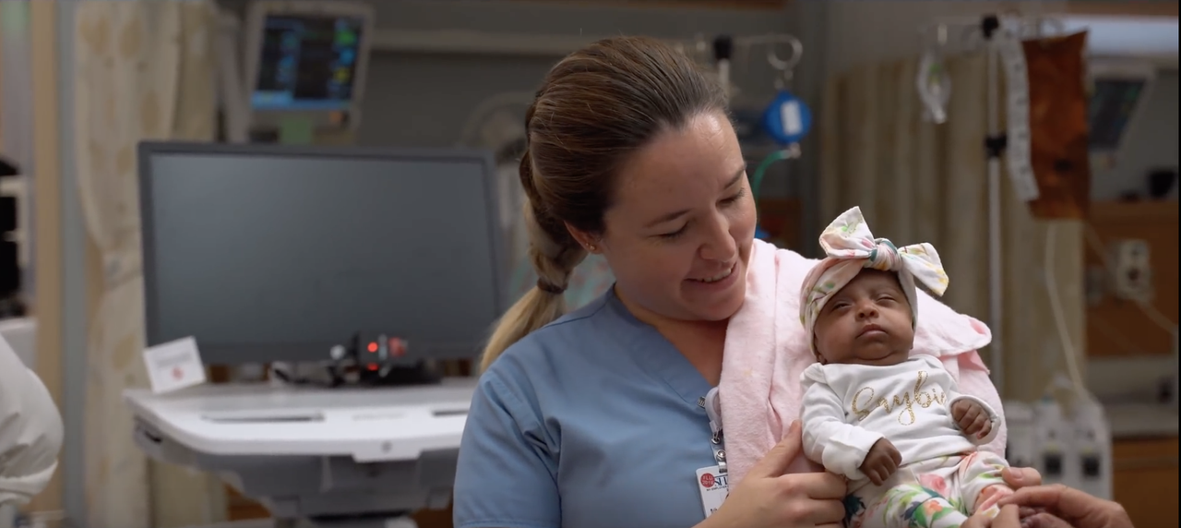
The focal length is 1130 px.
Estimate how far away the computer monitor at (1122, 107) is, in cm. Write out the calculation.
Endpoints: (1113, 58), (1113, 151)
Actual size ≈ 32.1 cm
Size in the image = 151 - 58 = 93 px
Depth = focal length × actual size / size in the image = 1130 × 32.1 / 93 = 390.0 cm
